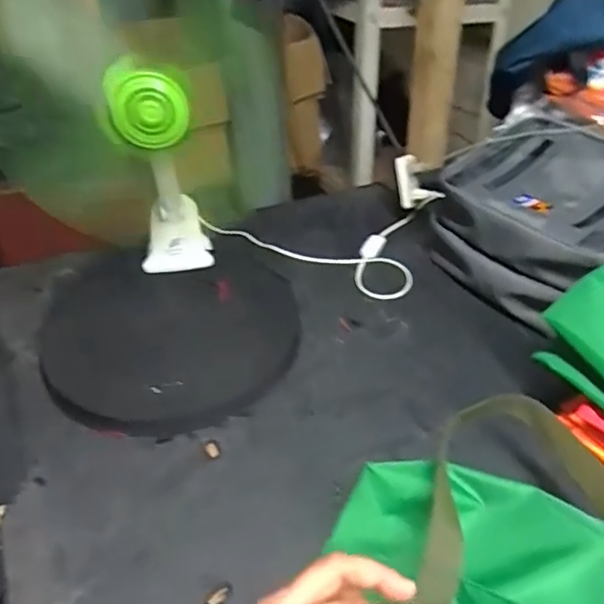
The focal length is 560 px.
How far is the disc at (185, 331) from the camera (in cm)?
66.6
